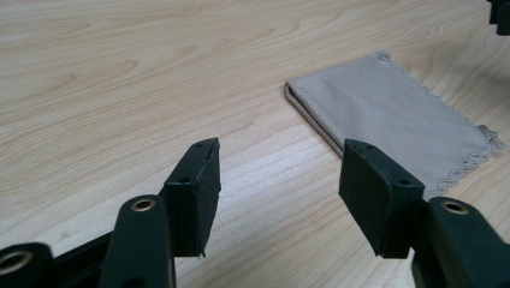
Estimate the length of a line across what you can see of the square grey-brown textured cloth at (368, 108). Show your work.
Real size ~ 12.8 cm
Endpoints: (319, 71), (461, 177)
Apparent size = sqrt((461 - 319)**2 + (177 - 71)**2) = 177 px
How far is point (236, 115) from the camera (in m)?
0.185
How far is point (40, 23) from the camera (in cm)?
21.4
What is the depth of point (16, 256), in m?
0.053
